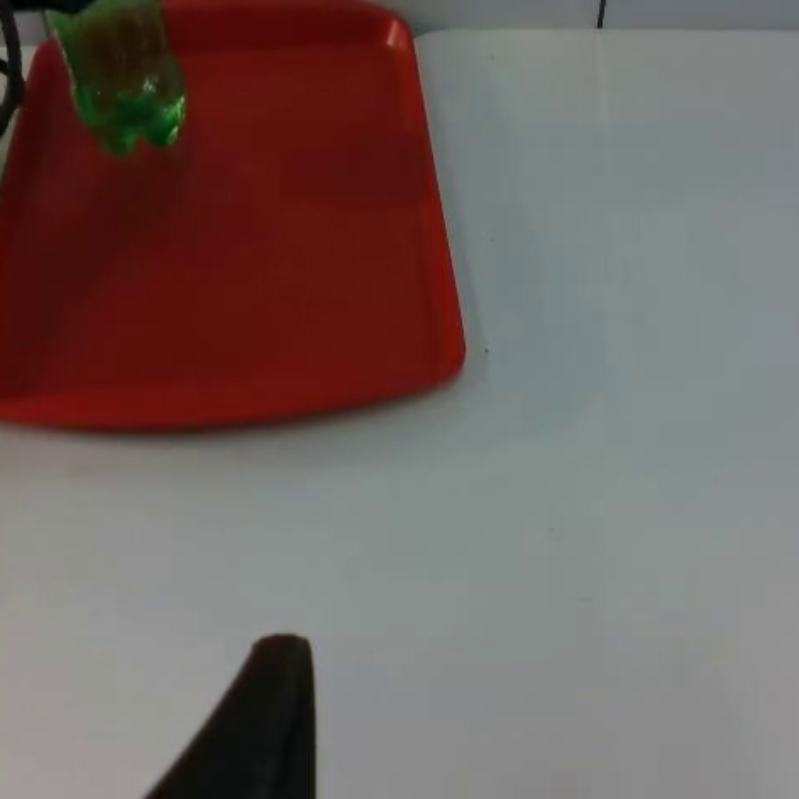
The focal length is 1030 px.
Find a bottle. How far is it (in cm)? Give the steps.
Pixel: (129, 95)
Endpoints: (71, 83), (174, 57)
Size in pixels = sqrt((174 - 71)**2 + (83 - 57)**2) = 106 px
Actual size ~ 5.7 cm
Depth = focal length * actual size / size in pixels = 1030 * 5.7 / 106 = 55.4 cm
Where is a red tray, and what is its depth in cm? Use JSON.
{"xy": [253, 273], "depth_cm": 56.9}
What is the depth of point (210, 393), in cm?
50.6
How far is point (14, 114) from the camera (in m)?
0.658
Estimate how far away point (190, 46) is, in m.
0.714
